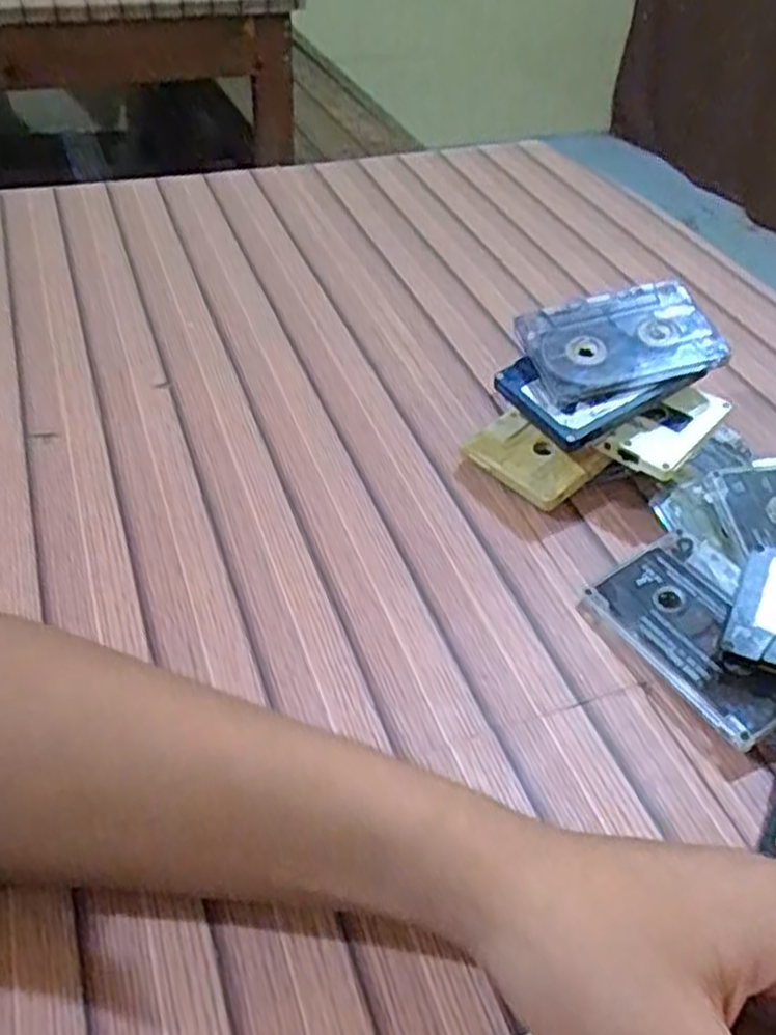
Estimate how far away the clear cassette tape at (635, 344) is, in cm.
44.1
